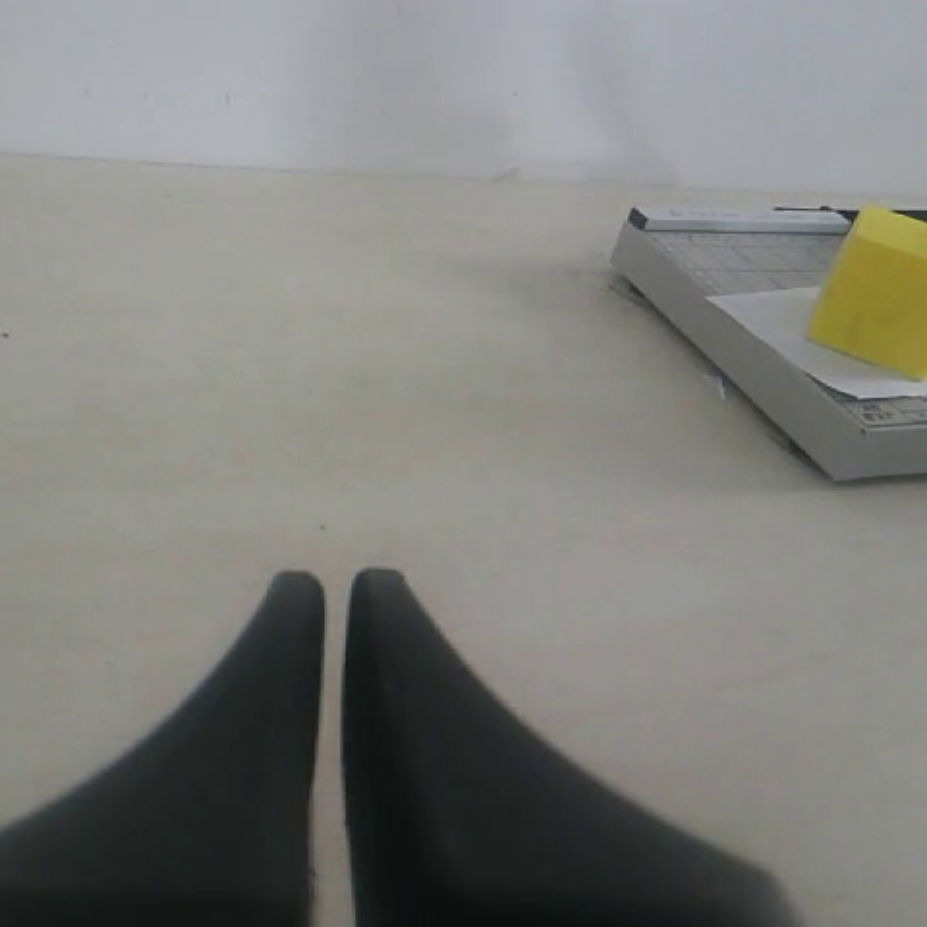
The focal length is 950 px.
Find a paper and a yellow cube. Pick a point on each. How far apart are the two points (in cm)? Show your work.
Paper: pixel (773, 317), depth: about 53.4 cm
Yellow cube: pixel (895, 300), depth: about 48.8 cm
Offset across the image: about 4.1 cm
Depth offset = 53.4 - 48.8 = 4.6 cm
Straight-line distance = sqrt(offset across the image^2 + depth offset^2) = sqrt(4.1^2 + 4.6^2) = 6.2 cm
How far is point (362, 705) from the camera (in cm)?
9.6
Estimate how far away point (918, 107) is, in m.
0.815
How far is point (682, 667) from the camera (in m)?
0.355
